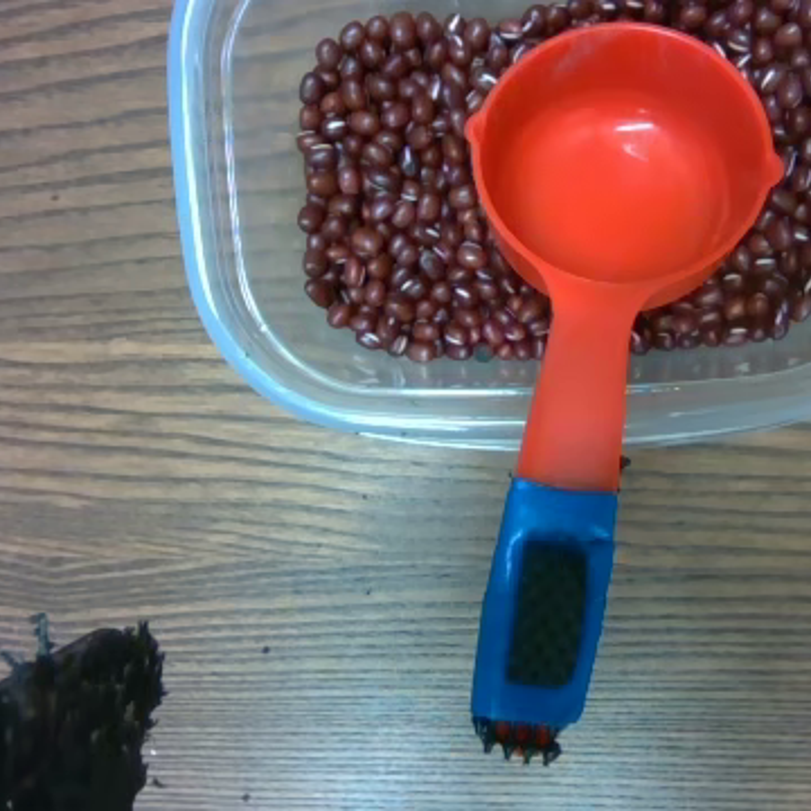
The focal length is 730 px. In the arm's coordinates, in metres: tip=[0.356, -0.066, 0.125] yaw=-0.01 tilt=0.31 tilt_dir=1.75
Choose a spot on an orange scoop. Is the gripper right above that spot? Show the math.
Orange scoop: at (625, 161)
Spot straight below the gripper: (530, 564)
Offset right in the picture ≈ 0.019 m
Offset up in the picture ≈ 0.082 m
Picture right, in the arm's axes = (cos(yaw), sin(yaw)) = (cos(-0.01), sin(-0.01)) = (1.000, -0.010)
Picture up, in the arm's axes = (-sin(yaw), cos(yaw)) = (0.010, 1.000)
Move = offset right · picture right + offset up · picture up = 0.019 · (1.000, -0.010) + 0.082 · (0.010, 1.000) = (0.020, 0.082) m
Target = tip + move = (0.356, -0.066) + (0.020, 0.082) = (0.376, 0.016) m
Length of the move = √(0.020² + 0.082²) = 0.084 m
Lined up (within 0.02 m)? 0.084 ≥ 0.02, so no
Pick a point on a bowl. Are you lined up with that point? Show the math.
Bowl: at (706, 393)
Spot straight below the gripper: (530, 564)
Offset right in the picture ≈ 0.035 m
Offset up in the picture ≈ 0.029 m
Picture right, in the arm's axes = (cos(yaw), sin(yaw)) = (cos(-0.01), sin(-0.01)) = (1.000, -0.010)
Picture up, in the arm's axes = (-sin(yaw), cos(yaw)) = (0.010, 1.000)
Move = offset right · picture right + offset up · picture up = 0.035 · (1.000, -0.010) + 0.029 · (0.010, 1.000) = (0.035, 0.029) m
Target = tip + move = (0.356, -0.066) + (0.035, 0.029) = (0.391, -0.037) m
Length of the move = √(0.035² + 0.029²) = 0.045 m
Lined up (within 0.02 m)? 0.045 ≥ 0.02, so no
